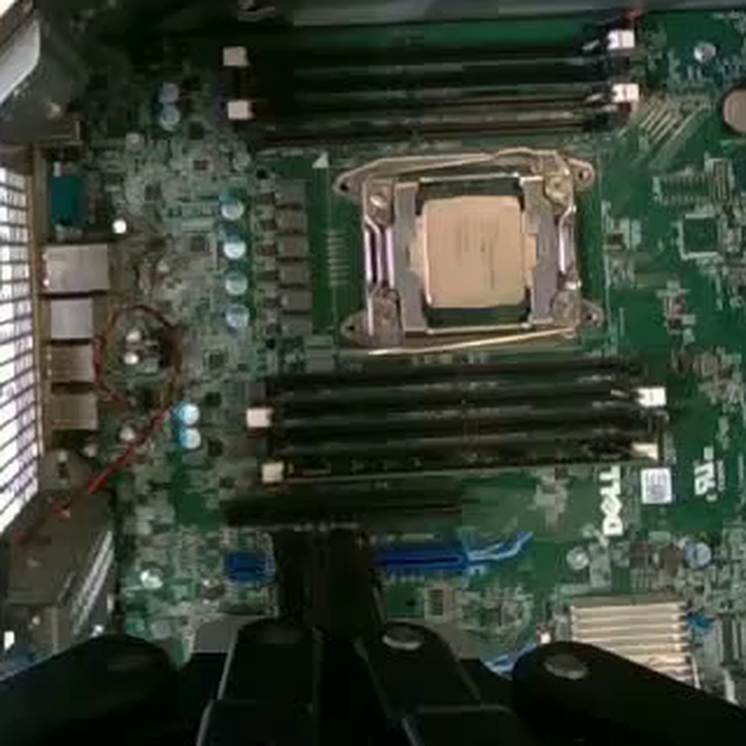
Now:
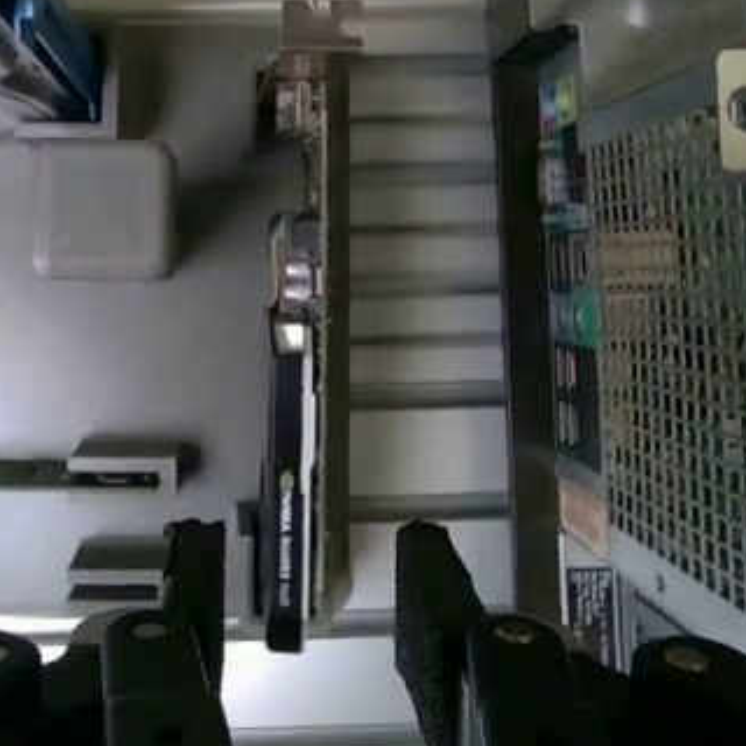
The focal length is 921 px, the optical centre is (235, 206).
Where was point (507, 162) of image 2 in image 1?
hidden
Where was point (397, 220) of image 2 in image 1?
out of view
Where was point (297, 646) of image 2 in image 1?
out of view
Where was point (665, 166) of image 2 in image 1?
out of view
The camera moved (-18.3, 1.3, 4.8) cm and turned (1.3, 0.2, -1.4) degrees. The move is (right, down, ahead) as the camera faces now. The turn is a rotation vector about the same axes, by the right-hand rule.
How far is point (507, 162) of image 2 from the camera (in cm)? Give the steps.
Match in image 1: hidden, so can't triangulate
Estimated depth ≈ 31.8 cm
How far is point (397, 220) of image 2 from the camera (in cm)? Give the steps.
Match in image 1: out of view, so can't triangulate
Estimated depth ≈ 33.5 cm
